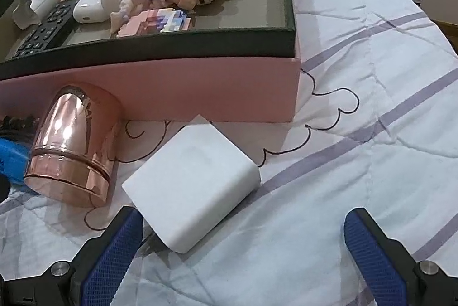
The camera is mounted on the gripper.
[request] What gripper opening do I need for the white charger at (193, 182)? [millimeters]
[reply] 48
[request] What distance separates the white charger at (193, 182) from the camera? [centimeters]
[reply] 11.1
